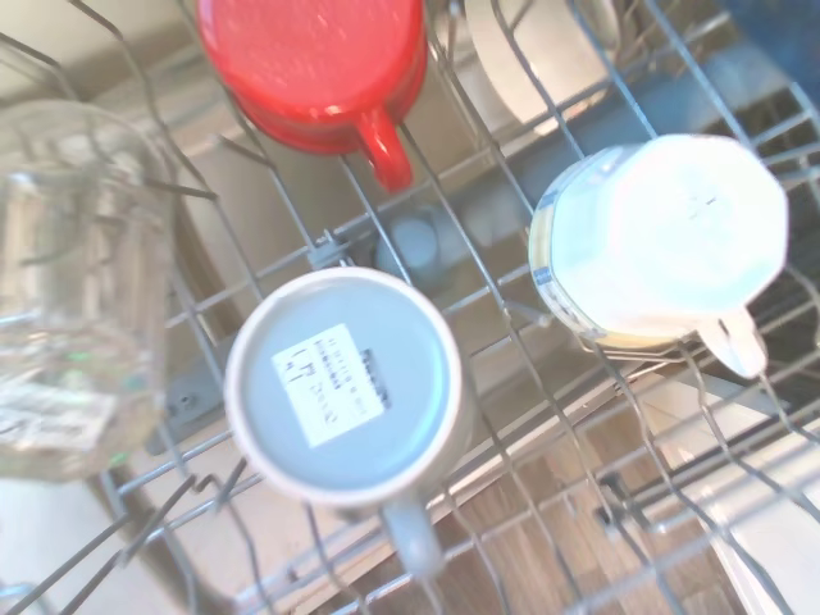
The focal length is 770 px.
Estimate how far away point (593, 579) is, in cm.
106.9
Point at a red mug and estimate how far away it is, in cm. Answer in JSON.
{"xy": [314, 58], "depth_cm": 27.9}
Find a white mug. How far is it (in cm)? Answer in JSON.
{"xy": [659, 242], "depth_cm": 25.8}
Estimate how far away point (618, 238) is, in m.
0.260
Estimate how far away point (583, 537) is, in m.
1.068
